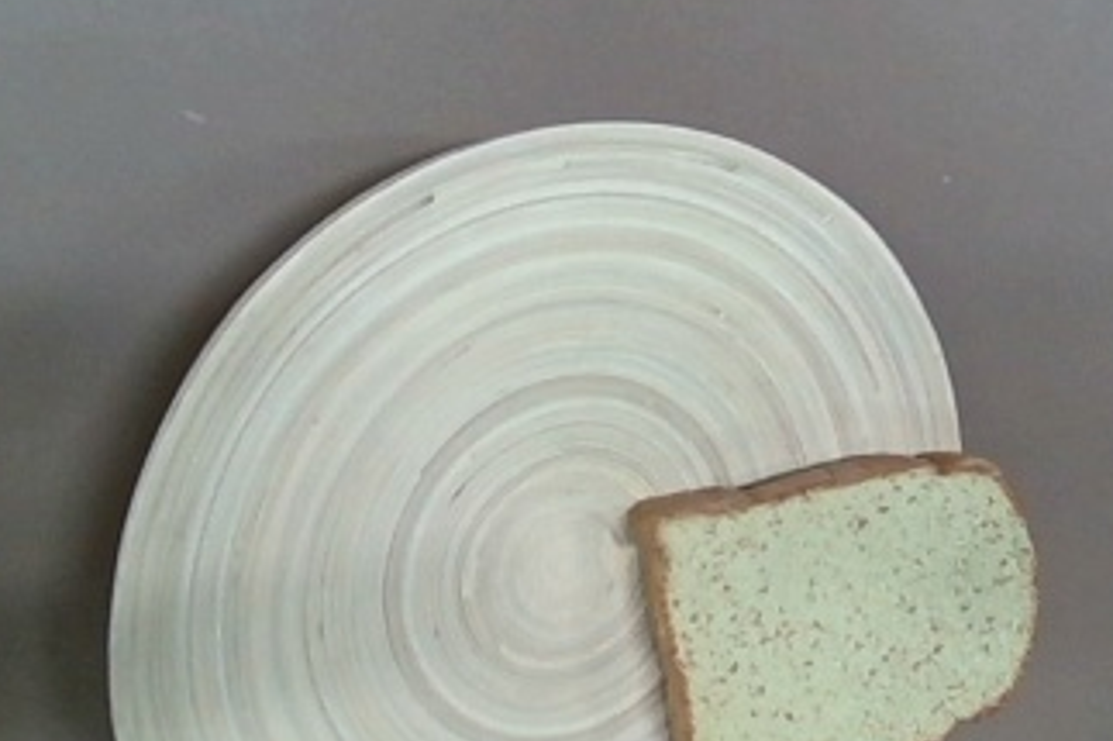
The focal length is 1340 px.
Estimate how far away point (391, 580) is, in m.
0.421
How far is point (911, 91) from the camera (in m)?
0.497
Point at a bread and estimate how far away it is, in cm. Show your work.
Position in the image: (839, 604)
Opposite edges: (662, 664), (1030, 589)
Size in pixels = √((1030 − 662)² + (664 − 589)²) = 376 px
Real size ≈ 14.1 cm
Depth = focal length × real size / size in pixels = 1340 × 14.1 / 376 = 50.2 cm
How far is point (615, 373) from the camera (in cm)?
44.3
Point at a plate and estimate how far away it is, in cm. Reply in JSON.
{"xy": [387, 673], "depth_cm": 42.5}
